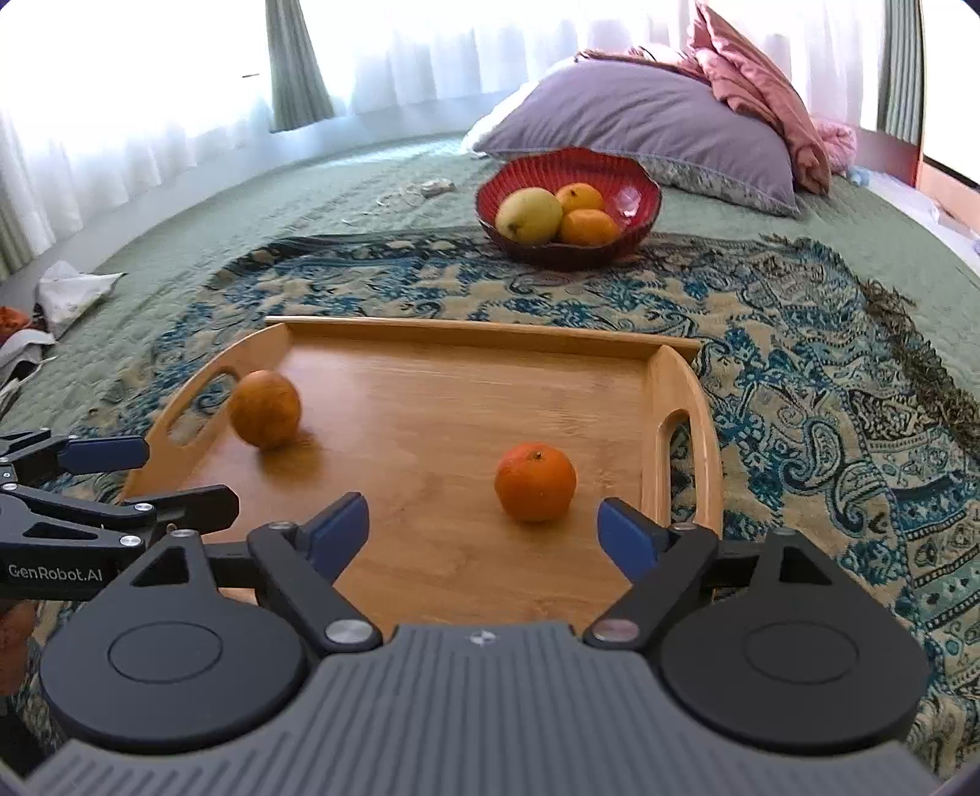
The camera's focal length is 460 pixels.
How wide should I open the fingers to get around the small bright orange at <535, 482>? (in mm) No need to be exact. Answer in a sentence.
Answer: It's about 41 mm across.
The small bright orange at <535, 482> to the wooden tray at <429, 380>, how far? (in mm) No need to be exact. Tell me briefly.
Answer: Best guess: 143 mm.
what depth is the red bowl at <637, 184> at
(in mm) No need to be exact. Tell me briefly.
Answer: Somewhere near 495 mm.
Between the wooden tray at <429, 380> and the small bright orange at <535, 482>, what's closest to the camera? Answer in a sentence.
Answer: Pretty sure it's the small bright orange.
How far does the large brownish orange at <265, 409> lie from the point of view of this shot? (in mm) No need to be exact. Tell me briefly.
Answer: Somewhere near 265 mm.
